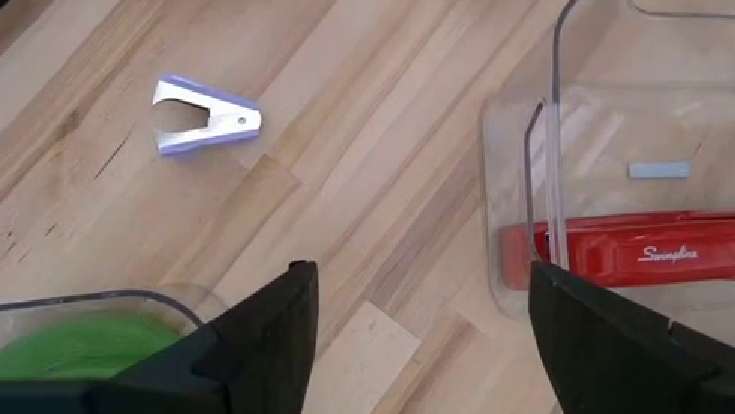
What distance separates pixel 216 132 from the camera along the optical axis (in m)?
0.26

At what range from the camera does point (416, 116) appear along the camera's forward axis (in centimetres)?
29.1

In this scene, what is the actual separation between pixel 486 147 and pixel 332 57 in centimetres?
10.8

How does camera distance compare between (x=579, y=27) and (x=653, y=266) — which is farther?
(x=579, y=27)

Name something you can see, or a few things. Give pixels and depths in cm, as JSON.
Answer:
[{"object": "purple staple remover", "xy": [200, 117], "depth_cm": 27.2}]

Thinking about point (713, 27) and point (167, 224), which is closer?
point (167, 224)

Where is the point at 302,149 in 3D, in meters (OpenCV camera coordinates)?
(-0.037, -0.033, 0.280)

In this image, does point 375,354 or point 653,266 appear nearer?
point 653,266

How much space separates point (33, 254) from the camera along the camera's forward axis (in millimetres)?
257

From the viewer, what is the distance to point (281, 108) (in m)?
0.28

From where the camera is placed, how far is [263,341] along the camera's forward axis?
0.07 meters

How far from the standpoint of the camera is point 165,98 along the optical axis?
0.831ft

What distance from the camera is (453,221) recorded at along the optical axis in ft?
0.96

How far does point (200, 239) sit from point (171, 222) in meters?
0.02

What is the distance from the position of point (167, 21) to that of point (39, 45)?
0.218 feet

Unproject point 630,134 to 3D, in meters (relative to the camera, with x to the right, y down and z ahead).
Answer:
(0.172, -0.048, 0.310)

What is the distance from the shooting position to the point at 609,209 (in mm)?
306

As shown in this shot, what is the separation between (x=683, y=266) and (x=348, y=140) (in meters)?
0.19
